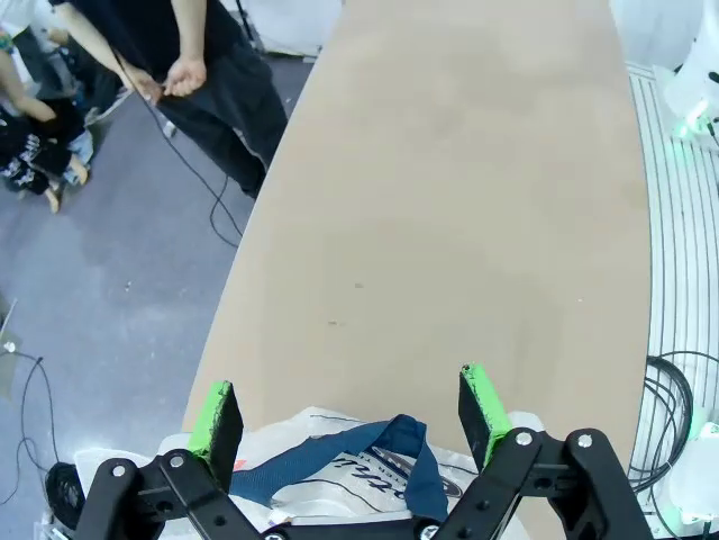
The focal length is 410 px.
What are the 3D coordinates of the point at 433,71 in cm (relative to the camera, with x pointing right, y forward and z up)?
(13.0, 64.6, 35.8)

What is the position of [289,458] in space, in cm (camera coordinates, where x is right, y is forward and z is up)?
(-4.7, 24.9, -12.1)

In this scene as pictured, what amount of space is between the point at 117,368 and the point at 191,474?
184.1cm

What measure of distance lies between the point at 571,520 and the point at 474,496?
0.110ft

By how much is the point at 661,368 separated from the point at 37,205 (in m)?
3.048

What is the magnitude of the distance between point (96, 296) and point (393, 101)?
176.1 centimetres

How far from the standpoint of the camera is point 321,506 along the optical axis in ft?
0.706

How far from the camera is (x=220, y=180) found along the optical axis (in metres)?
1.793

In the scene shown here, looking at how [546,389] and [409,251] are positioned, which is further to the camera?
[409,251]

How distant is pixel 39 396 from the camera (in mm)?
1567

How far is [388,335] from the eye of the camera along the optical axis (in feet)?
1.669

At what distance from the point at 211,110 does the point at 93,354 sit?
4.109ft

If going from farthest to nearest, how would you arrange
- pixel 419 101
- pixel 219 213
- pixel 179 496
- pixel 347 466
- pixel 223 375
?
pixel 219 213, pixel 419 101, pixel 223 375, pixel 347 466, pixel 179 496

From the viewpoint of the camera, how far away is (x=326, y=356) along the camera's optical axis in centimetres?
51.3

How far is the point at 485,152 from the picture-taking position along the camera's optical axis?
574mm

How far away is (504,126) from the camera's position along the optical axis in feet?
1.918

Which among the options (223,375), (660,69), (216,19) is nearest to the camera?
(223,375)

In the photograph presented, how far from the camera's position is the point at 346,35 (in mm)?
716

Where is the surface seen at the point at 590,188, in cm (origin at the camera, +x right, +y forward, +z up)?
(34.3, 52.8, 12.9)

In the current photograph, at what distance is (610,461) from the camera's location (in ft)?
0.259

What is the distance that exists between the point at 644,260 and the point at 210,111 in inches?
50.27

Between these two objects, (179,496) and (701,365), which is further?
(701,365)

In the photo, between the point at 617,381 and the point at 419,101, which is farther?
the point at 419,101
